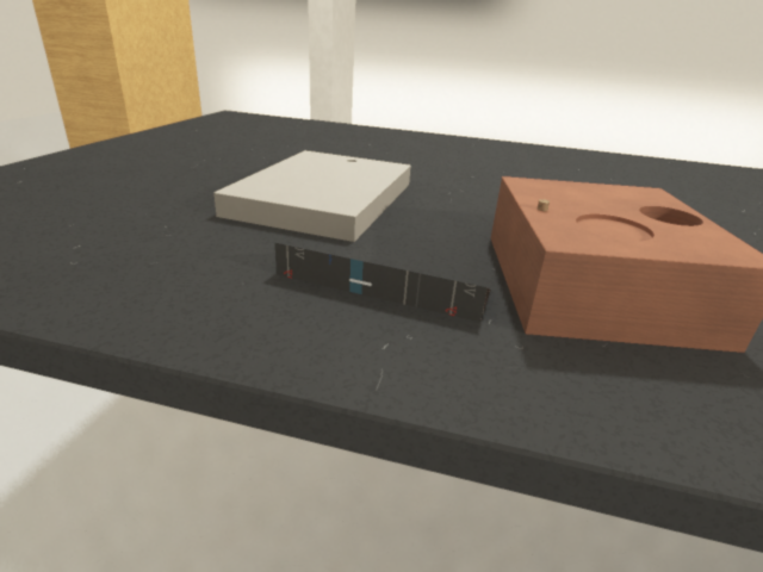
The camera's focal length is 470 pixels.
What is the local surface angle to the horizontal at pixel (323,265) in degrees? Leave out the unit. 90
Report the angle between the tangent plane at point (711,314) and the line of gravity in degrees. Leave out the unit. 0
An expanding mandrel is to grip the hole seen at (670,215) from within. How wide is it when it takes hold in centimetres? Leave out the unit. 4
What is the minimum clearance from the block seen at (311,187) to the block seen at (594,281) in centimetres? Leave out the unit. 12
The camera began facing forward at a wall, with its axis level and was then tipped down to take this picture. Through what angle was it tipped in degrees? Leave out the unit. 29
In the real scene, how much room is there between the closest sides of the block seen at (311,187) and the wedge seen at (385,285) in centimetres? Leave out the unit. 4
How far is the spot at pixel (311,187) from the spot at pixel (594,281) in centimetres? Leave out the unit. 30
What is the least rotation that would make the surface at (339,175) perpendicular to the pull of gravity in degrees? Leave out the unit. 0
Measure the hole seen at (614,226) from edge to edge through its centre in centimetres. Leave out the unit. 5
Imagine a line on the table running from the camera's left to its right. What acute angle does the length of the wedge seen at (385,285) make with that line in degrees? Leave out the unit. 20
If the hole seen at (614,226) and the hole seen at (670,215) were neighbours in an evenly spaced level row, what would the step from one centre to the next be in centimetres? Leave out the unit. 7
